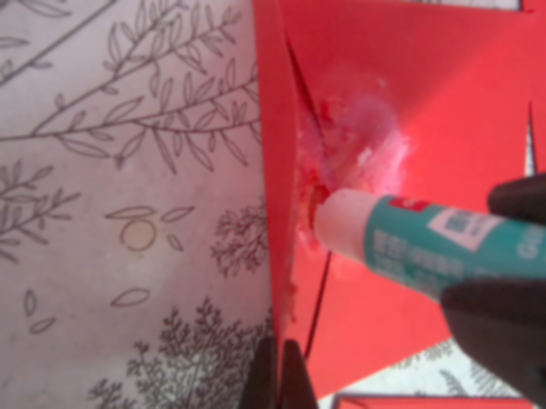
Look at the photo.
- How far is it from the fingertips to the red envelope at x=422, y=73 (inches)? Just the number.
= 3.3
